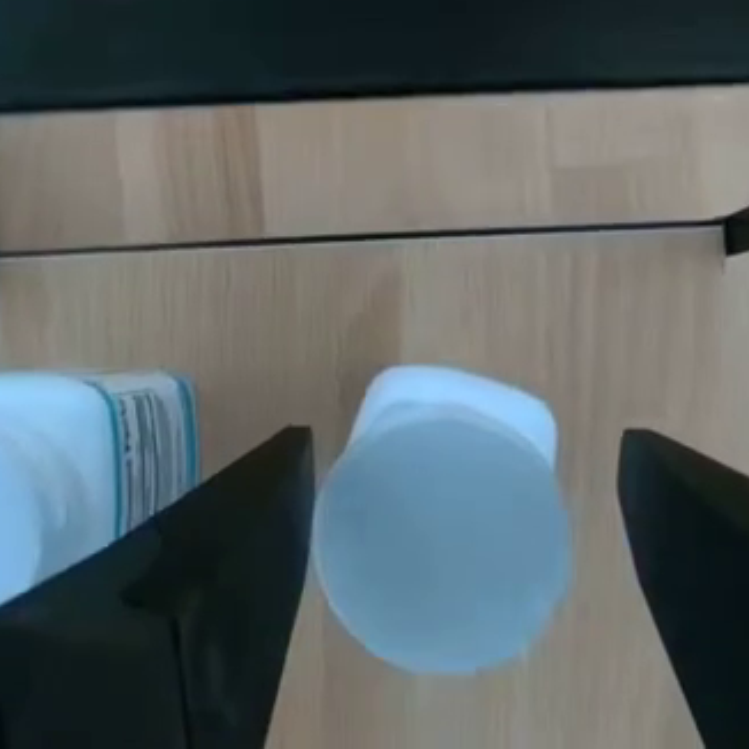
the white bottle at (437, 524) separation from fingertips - 11 millimetres.
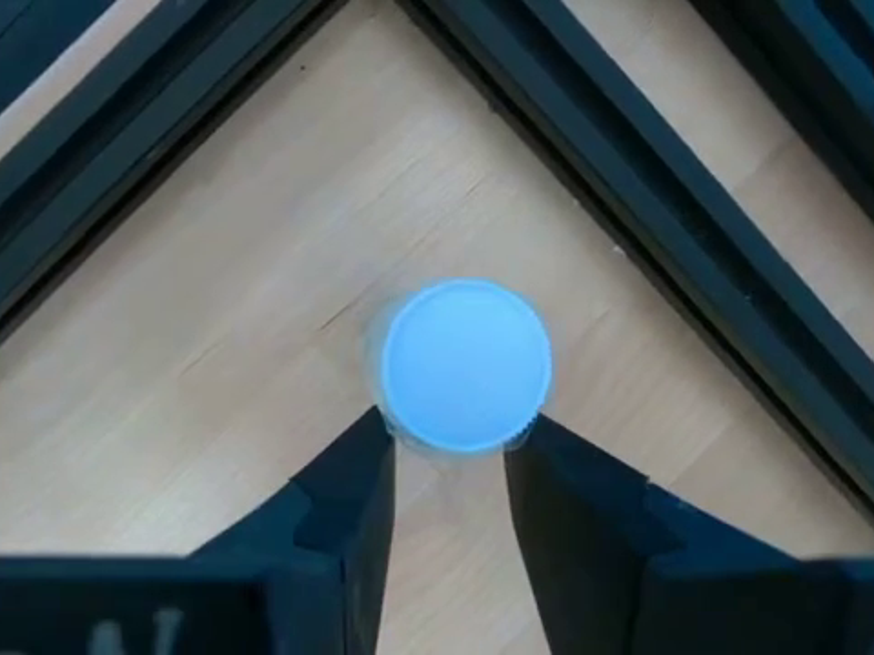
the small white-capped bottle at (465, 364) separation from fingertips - 28 millimetres.
